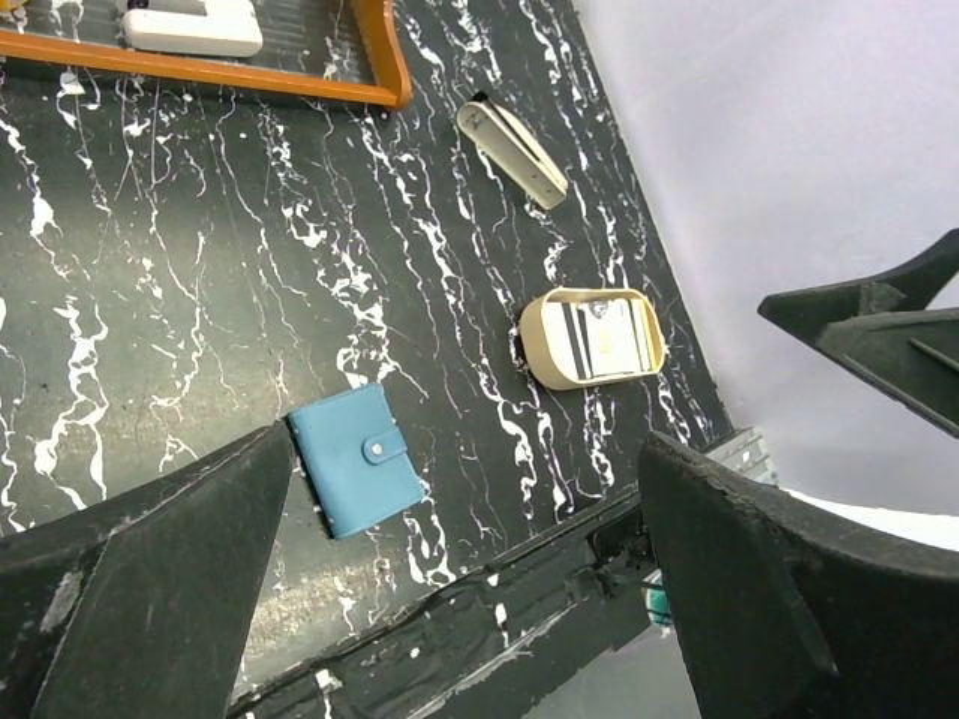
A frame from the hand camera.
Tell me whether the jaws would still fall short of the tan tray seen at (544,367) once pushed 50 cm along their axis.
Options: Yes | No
No
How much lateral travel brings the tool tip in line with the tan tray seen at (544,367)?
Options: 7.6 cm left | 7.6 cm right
7.6 cm right
